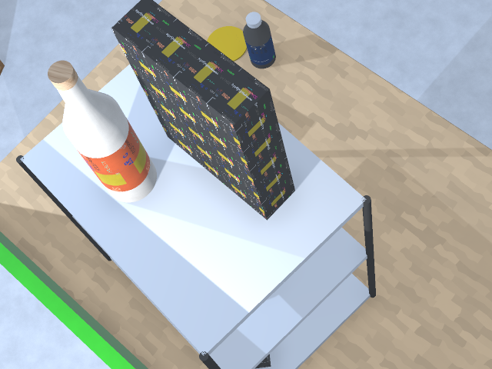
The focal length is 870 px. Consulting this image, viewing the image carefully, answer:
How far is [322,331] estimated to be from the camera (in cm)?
159.1

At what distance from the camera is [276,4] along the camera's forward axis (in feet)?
9.662

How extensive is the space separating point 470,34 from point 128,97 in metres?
1.750

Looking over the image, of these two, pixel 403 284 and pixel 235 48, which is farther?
pixel 235 48

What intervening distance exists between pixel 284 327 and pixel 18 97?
1.857 m

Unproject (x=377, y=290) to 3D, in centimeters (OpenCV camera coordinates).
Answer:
(24.4, 19.6, 162.0)

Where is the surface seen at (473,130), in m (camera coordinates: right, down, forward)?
(0.692, -0.164, 2.655)

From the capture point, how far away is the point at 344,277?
139.2cm

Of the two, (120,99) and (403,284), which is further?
(403,284)

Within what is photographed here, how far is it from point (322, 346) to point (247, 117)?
0.745 metres

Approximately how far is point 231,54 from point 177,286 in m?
0.796

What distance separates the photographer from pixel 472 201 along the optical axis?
166.0 cm

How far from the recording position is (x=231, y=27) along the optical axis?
1.895m

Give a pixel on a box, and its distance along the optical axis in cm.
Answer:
(208, 105), 96.2 cm

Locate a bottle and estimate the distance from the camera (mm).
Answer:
[259,41], 1753 mm

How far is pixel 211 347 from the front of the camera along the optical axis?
3.770 feet

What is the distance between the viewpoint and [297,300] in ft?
4.557

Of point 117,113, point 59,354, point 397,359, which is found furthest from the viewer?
point 59,354

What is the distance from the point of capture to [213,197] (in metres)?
1.235
